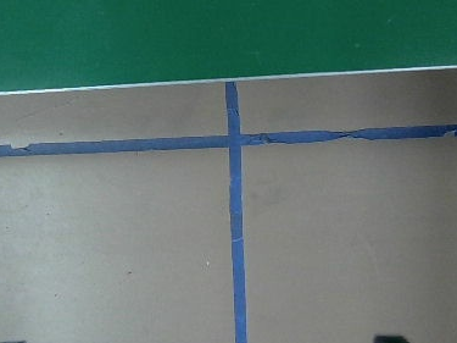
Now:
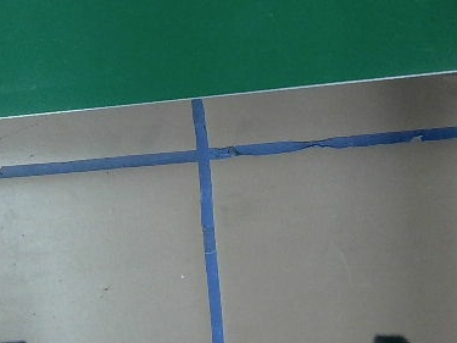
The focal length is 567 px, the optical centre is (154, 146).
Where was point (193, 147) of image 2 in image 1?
[224, 132]
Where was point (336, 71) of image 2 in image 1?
[380, 58]
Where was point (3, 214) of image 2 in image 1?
[28, 192]
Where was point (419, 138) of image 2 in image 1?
[452, 133]
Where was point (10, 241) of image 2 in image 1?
[34, 219]
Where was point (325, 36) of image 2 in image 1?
[370, 22]
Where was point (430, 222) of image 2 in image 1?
out of view
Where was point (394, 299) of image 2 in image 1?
[419, 294]
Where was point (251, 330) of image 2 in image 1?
[274, 320]
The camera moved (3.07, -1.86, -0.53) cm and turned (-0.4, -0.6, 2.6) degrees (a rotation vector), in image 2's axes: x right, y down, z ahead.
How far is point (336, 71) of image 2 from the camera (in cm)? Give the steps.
In image 1: (380, 58)
Lens distortion: small
Corrected for the turn = (380, 58) rotated by (0.4, 0.6, -2.6) degrees = (383, 43)
Shift in x = 383 - 336 = 47 px
Pixels from centre = 383 - 154 = 229 px
Depth = (focal length * move right - pixels from centre * move ahead) / shift = (567 * 3.07 - 229 * (-0.53)) / 47 = (1740.69 - (-121.37)) / 47 = 1862.06 / 47 = 39.6 cm
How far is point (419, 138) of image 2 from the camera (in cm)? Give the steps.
In image 1: (452, 133)
Lens distortion: small
Corrected for the turn = (452, 133) rotated by (0.4, 0.6, -2.6) degrees = (459, 115)
Shift in x = 459 - 419 = 40 px
Pixels from centre = 459 - 154 = 305 px
Depth = (focal length * move right - pixels from centre * move ahead) / shift = (567 * 3.07 - 305 * (-0.53)) / 40 = (1740.69 - (-161.65)) / 40 = 1902.34 / 40 = 47.6 cm
